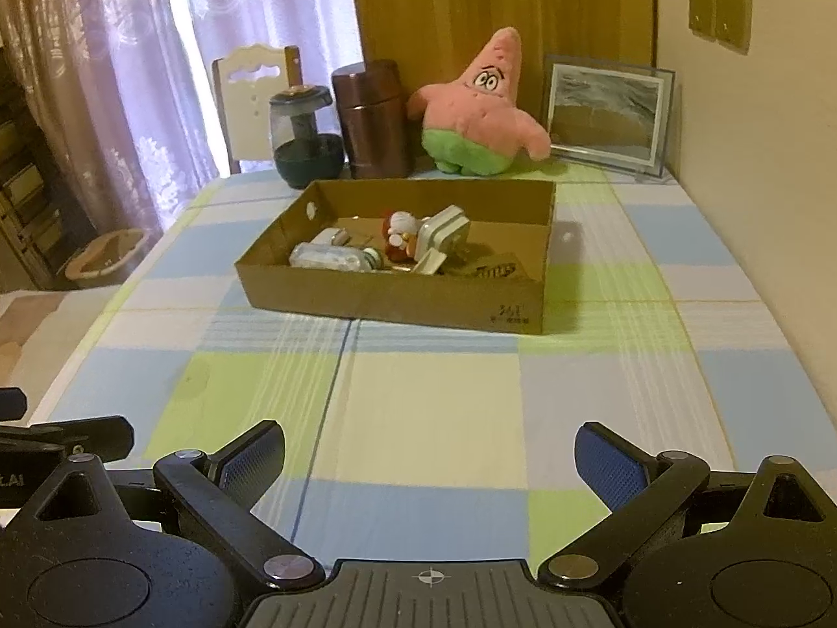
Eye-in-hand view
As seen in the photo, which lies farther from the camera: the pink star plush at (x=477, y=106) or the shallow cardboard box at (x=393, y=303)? pink star plush
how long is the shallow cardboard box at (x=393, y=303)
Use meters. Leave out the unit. 0.344
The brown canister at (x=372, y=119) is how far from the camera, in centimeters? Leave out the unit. 70.5
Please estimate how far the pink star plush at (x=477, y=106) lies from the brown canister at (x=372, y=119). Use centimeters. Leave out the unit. 16.4
